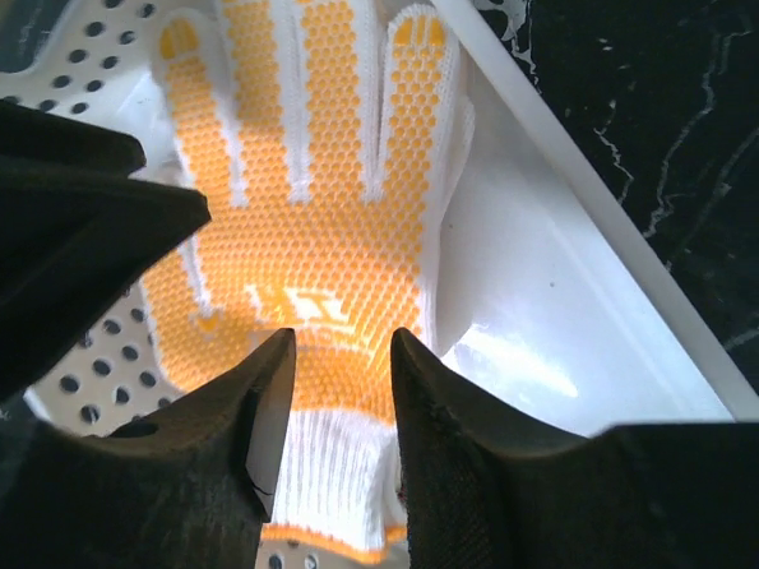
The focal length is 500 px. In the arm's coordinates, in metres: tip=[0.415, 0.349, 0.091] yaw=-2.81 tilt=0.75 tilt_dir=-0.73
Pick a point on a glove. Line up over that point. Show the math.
Glove: pixel (323, 153)
Going straight down, the gripper lands at: (377, 313)
Offset right in the picture ≈ -0.023 m
Offset up in the picture ≈ 0.053 m
Picture right, in the arm's axes = (cos(yaw), sin(yaw)) = (cos(-2.81), sin(-2.81)) = (-0.946, -0.326)
Picture up, in the arm's axes = (-sin(yaw), cos(yaw)) = (0.326, -0.946)
Move = offset right * picture right + offset up * picture up = -0.023 * (-0.946, -0.326) + 0.053 * (0.326, -0.946) = (0.039, -0.043) m
New position = tip + move = (0.415, 0.349) + (0.039, -0.043) = (0.454, 0.306) m
Distance to move = sqrt(0.039^2 + (-0.043)^2) = 0.058 m
Already lined up (within 0.02 m)? 0.058 >= 0.02, so no
